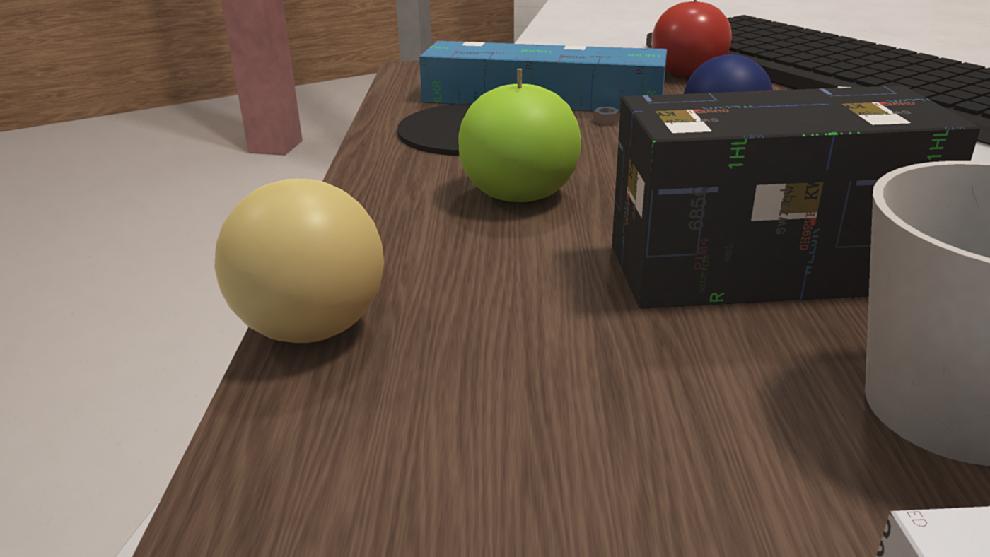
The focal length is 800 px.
Depth to pixel [158, 34], please.
That's 254.1 cm.
Who's closer to the camera, the box at pixel [544, 68] or pixel [971, 141]?
Pixel [971, 141], I think.
Can you tell me whether the nut at pixel [606, 116] or the ball at pixel [298, 260] is closer to the camera?
The nearer one is the ball.
Which sits further from the lens, pixel [105, 385] or pixel [215, 497]?
I think pixel [105, 385].
What's the camera depth reading for pixel [783, 245]?
About 34.2 cm from the camera.
How far is pixel [684, 275] from where the picture was taken?
34.5 cm, roughly.
